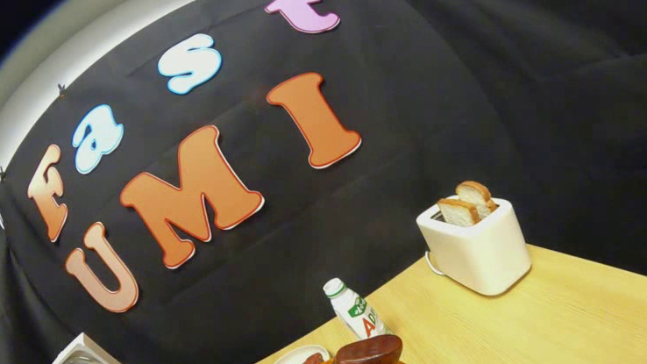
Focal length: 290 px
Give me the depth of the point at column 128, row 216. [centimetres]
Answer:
70.7cm
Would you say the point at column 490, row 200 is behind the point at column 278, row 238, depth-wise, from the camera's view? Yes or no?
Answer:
no
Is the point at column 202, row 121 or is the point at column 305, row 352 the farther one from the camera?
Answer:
the point at column 202, row 121
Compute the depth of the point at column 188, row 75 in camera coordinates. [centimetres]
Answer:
74.0cm
